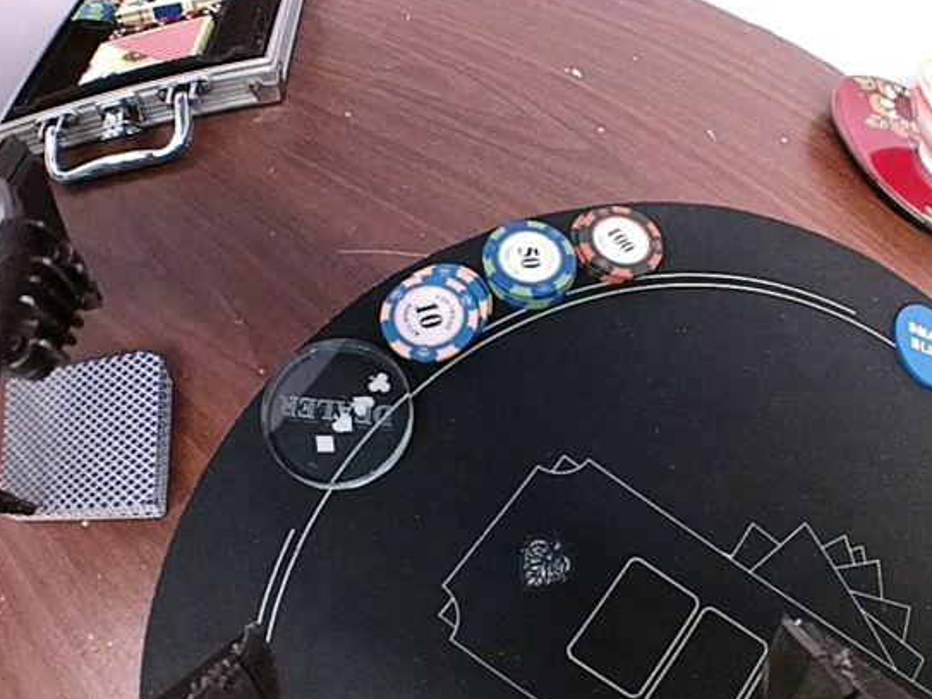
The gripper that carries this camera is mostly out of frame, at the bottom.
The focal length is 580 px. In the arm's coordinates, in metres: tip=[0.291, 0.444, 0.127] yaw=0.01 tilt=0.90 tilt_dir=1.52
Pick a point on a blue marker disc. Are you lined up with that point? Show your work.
Blue marker disc: at (927, 346)
Spot straight below the gripper: (508, 658)
Gap right in the image ≈ 0.224 m
Gap up in the image ≈ 0.130 m
Image right, in the arm's axes = (cos(yaw), sin(yaw)) = (cos(0.01), sin(0.01)) = (1.000, 0.010)
Image up, in the arm's axes = (-sin(yaw), cos(yaw)) = (-0.010, 1.000)
Move = gap right * image right + gap up * image up = 0.224 * (1.000, 0.010) + 0.130 * (-0.010, 1.000) = (0.223, 0.132) m
Goal = tip + move = (0.291, 0.444) + (0.223, 0.132) = (0.514, 0.576) m
Length of the move = sqrt(0.223^2 + 0.132^2) = 0.259 m
Lined up (within 0.02 m)? 0.259 >= 0.02, so no
